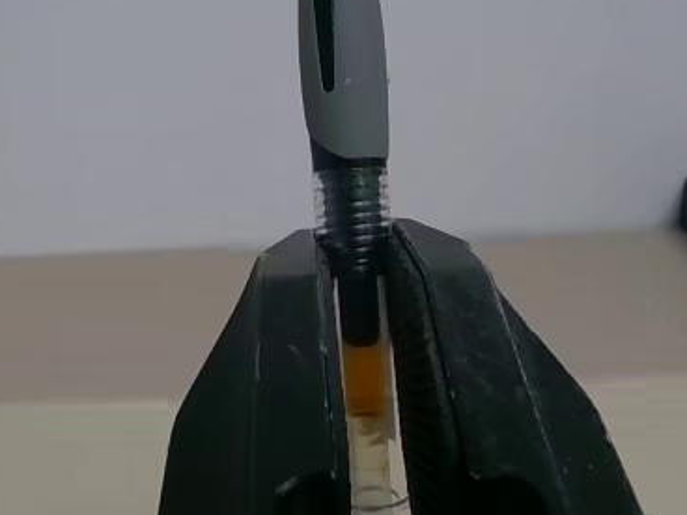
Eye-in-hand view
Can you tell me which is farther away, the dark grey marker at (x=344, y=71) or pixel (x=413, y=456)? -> The dark grey marker at (x=344, y=71)
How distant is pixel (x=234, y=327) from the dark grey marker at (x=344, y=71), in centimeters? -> 3.9 cm
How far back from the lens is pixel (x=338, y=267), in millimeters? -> 98 mm
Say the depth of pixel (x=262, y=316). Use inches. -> 3.0 in
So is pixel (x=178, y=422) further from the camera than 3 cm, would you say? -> Yes
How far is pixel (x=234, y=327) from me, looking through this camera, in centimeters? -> 7.7 cm
